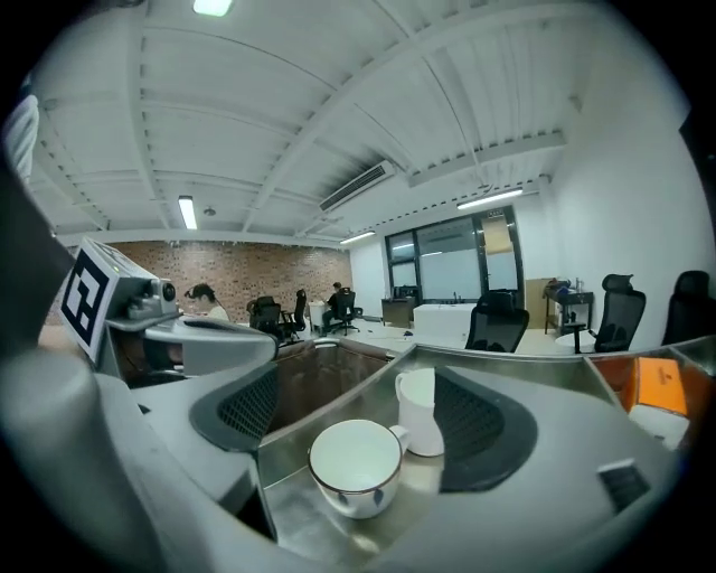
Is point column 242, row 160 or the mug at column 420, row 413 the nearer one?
The mug at column 420, row 413

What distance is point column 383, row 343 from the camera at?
~3.1 m

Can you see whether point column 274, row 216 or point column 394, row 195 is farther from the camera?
Point column 274, row 216

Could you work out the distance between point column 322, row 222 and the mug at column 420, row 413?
~3.6 m

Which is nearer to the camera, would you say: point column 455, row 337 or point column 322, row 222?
Point column 455, row 337

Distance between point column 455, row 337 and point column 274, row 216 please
~4.4 m

